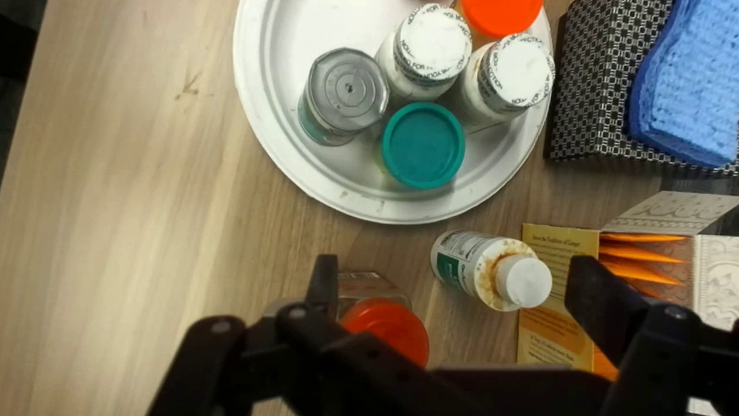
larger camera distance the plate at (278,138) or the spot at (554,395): The plate at (278,138).
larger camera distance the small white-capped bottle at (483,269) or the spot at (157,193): The spot at (157,193).
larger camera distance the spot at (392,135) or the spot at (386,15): The spot at (386,15).
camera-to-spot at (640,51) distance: 27 centimetres.
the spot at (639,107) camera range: 25 centimetres.
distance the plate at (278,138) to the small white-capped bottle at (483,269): 15 centimetres.
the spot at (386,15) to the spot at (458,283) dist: 19 centimetres.
